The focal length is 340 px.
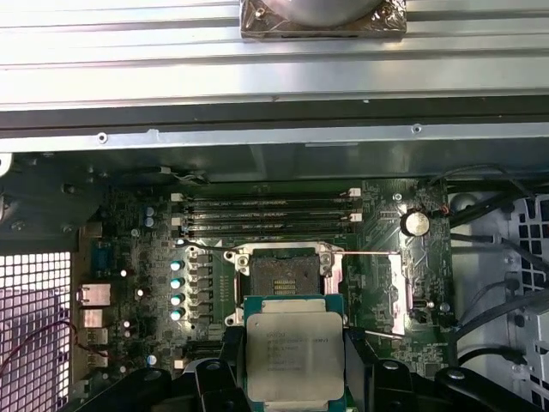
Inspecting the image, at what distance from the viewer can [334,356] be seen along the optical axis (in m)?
0.15

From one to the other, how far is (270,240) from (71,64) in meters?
0.26

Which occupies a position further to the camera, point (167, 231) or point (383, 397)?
point (167, 231)

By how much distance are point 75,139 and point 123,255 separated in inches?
6.56

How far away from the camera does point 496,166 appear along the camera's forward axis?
0.834 ft

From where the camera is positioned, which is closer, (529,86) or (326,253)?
(326,253)

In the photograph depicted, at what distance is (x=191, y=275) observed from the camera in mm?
292

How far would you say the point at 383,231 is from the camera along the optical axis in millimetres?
292

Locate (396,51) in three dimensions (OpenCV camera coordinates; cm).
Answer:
(12.0, -15.3, 32.5)

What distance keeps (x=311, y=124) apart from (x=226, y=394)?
0.11m

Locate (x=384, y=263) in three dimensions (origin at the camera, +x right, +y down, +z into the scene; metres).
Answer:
(0.095, 0.045, 0.289)

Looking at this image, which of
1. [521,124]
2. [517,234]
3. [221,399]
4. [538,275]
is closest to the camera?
[221,399]

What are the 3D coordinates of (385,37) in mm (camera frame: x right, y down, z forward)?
(109, -166, 324)

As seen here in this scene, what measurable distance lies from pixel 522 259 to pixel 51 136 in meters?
0.35

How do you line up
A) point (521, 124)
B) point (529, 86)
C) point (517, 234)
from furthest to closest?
point (529, 86), point (517, 234), point (521, 124)

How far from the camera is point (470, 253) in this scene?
30.3 centimetres

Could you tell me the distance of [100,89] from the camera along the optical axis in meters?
0.33

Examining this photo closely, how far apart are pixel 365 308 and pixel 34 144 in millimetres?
256

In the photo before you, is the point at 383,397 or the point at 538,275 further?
the point at 538,275

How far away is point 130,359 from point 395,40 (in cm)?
37.5

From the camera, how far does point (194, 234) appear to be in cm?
29.3

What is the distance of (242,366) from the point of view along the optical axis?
13.9cm

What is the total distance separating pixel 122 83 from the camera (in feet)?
1.08
